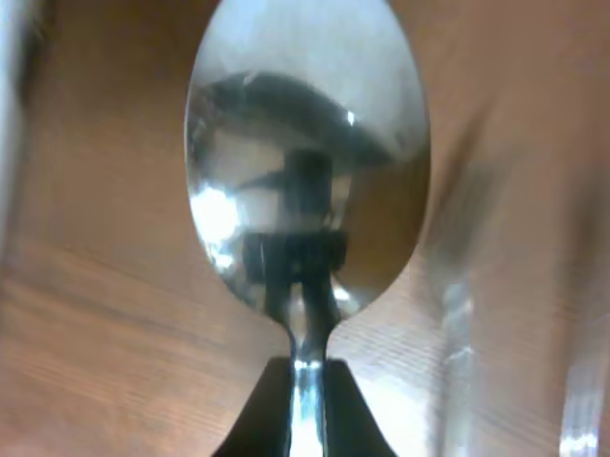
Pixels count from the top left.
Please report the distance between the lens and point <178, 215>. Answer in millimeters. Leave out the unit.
166
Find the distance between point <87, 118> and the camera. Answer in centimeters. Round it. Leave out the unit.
16
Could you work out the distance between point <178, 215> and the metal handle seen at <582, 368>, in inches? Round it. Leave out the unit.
7
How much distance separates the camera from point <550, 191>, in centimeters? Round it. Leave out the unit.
16
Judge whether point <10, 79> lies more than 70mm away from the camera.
yes
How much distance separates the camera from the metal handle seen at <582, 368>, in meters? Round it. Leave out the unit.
0.18
